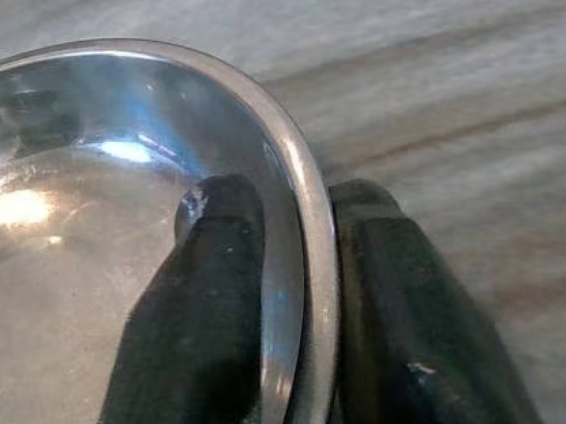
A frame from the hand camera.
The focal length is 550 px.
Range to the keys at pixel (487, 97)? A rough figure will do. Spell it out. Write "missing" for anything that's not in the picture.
missing

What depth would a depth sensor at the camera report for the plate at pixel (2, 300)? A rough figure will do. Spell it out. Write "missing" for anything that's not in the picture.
fourteen centimetres

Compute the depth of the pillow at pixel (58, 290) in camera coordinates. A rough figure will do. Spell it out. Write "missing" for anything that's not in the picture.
missing

